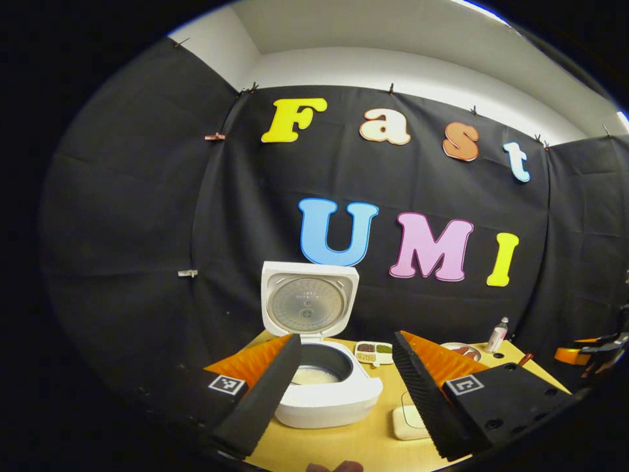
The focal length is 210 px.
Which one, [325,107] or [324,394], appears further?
[325,107]

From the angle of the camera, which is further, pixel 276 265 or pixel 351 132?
pixel 351 132

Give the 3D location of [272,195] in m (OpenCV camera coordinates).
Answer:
(-0.191, -0.205, 0.917)

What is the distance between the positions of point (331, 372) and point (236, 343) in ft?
2.167

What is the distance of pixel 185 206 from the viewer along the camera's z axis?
32.92 inches

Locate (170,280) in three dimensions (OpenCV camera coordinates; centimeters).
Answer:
(-65.3, 21.7, 75.7)

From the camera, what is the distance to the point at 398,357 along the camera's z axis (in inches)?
4.44

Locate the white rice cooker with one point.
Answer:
(323,400)

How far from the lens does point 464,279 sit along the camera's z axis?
2.421 feet

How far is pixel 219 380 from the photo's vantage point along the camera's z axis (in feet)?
0.218

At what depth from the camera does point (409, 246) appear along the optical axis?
79.6cm

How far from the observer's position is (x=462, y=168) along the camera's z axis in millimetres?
747

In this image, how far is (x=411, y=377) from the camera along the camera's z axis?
0.081m

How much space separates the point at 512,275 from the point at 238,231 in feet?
4.560

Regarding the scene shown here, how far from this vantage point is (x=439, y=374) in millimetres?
66

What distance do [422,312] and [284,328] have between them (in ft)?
1.991

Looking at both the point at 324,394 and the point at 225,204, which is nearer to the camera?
the point at 324,394

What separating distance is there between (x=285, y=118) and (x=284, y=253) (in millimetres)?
770
